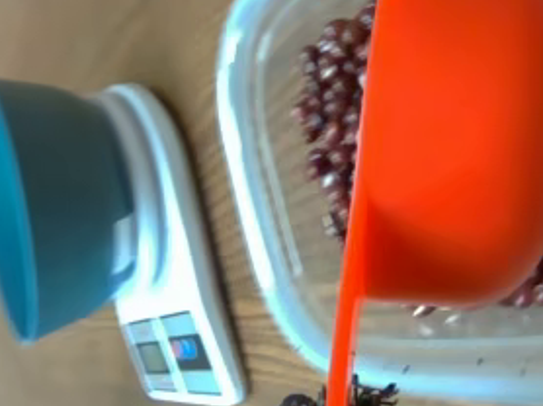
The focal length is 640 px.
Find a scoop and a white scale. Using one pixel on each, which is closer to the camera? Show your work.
Scoop: at (471, 110), depth ~ 8.9 cm
White scale: at (170, 305), depth ~ 40.1 cm
Comparison: 8.9 < 40.1
Answer: scoop
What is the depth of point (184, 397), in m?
0.430
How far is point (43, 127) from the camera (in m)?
0.342
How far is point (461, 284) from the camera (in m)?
0.096
